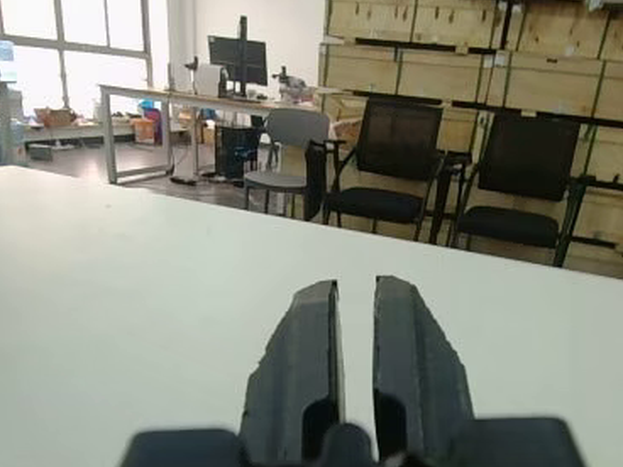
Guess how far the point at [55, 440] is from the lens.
0.26 m
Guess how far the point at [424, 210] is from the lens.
2.70 m
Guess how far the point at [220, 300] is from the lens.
0.45 m
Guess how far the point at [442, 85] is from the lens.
3.16 m
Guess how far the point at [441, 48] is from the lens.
3.21 m
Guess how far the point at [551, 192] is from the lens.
2.55 m
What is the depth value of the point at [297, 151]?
3.01 m
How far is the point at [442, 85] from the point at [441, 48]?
0.23 m
